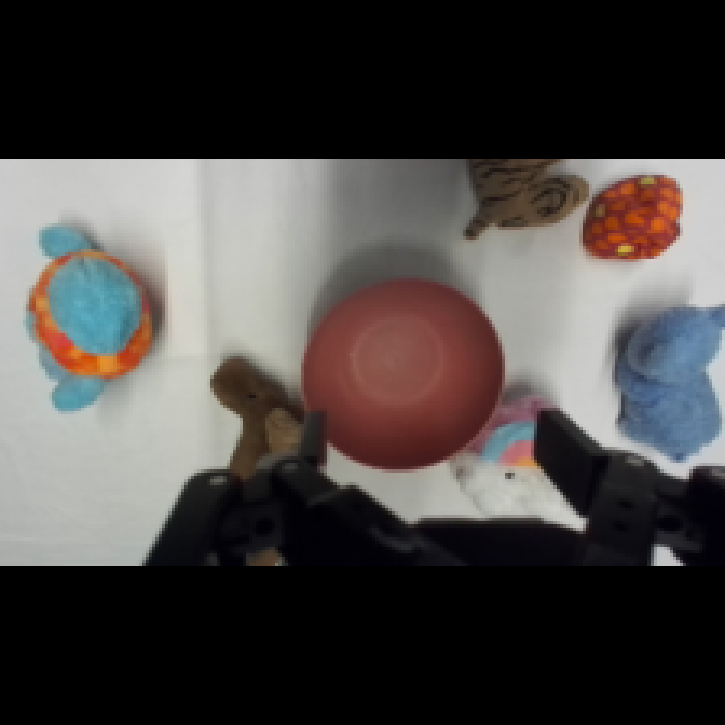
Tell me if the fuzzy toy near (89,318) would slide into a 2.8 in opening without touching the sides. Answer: Nope
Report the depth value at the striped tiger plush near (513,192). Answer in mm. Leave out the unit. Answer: 302
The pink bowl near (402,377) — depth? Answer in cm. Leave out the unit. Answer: 39.3
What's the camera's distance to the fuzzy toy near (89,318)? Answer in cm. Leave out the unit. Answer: 32.1
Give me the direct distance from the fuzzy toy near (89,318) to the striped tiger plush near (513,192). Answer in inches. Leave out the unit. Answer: 13.9
